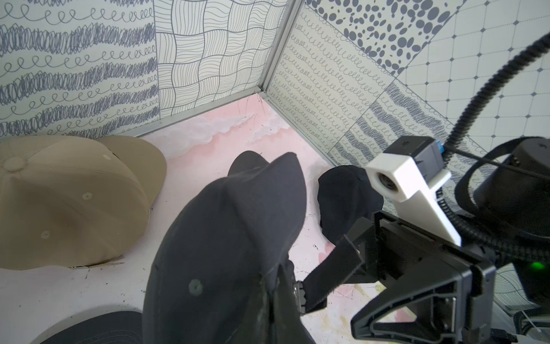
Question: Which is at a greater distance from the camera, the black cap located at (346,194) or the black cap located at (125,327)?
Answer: The black cap located at (346,194).

